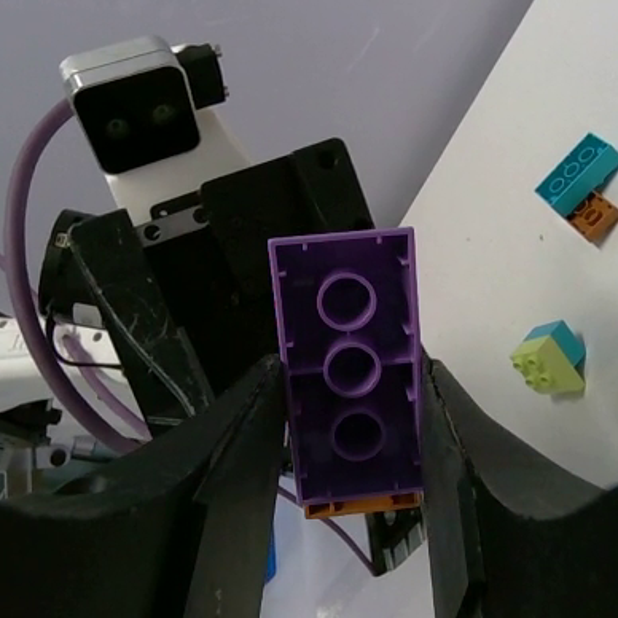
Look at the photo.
If you listed the objects in the order a Hebrew reader scans a line, which comes last, the purple plastic brick at pixel [344, 289] or the yellow lego at pixel [539, 360]? Format: JSON Answer: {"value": "the purple plastic brick"}
In the camera image, which way should you not move to go from the purple plastic brick at pixel [344, 289] toward the yellow lego at pixel [539, 360], right or left? Format: JSON Answer: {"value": "left"}
Assuming they are the same real size, which would fill less of this camera's frame, the yellow lego at pixel [539, 360] or the purple plastic brick at pixel [344, 289]? Format: JSON Answer: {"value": "the yellow lego"}
